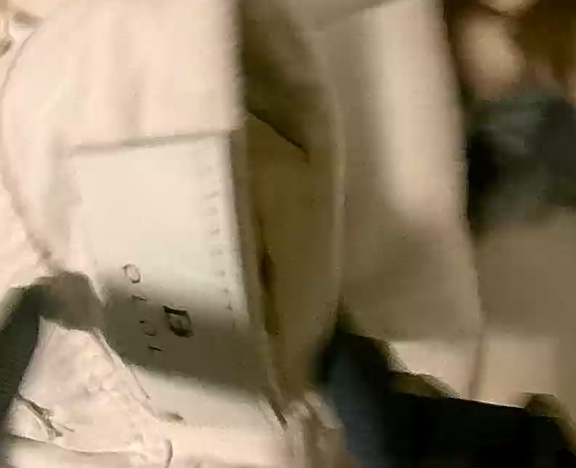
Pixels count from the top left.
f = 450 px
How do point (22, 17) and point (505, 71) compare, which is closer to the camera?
Point (505, 71)

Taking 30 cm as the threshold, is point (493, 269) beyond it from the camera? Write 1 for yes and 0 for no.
0

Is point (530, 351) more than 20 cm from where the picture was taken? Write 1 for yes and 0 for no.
0

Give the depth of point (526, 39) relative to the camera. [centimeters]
12.4 cm

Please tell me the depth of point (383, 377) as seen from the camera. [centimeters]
8.2 cm

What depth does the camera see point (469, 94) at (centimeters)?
13.8 cm

